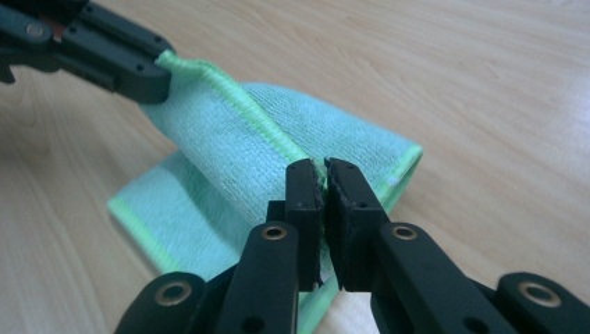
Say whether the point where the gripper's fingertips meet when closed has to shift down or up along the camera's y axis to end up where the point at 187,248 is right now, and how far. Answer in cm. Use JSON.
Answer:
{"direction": "down", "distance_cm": 2.8}

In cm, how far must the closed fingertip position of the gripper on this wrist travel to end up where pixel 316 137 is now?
3.8

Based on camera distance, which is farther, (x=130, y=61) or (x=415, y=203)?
(x=415, y=203)

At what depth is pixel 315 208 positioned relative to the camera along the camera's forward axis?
7.7 centimetres

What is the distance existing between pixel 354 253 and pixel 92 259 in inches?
5.61

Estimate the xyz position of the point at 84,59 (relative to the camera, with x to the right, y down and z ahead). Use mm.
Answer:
(-82, -42, 117)

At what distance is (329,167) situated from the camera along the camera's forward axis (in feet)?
0.337

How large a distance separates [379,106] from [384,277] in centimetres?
17.0

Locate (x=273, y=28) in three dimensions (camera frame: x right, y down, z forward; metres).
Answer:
(-0.021, -0.141, 0.304)

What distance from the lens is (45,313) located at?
0.137m

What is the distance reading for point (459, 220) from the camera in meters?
0.158

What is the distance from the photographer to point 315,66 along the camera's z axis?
10.09 inches

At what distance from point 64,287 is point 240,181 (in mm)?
112

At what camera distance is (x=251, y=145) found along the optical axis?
111mm

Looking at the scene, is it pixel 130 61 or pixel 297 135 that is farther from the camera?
pixel 297 135

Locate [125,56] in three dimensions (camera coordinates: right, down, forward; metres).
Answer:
(-0.068, -0.045, 0.121)

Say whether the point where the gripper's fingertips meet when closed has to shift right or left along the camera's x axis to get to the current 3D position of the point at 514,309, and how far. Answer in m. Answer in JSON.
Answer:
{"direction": "right", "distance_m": 0.030}

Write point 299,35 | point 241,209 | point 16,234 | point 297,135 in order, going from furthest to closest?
1. point 299,35
2. point 16,234
3. point 297,135
4. point 241,209

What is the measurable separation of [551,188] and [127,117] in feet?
0.916

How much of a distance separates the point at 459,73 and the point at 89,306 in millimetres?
286

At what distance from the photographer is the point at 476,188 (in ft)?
0.557

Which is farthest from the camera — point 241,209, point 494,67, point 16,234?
point 494,67

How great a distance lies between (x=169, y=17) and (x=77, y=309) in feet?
1.006

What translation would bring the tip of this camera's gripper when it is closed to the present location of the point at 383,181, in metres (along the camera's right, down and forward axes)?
(0.027, -0.003, 0.009)

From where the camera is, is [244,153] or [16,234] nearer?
[244,153]

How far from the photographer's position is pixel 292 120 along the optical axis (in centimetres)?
15.3

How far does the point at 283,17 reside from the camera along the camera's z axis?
320 millimetres
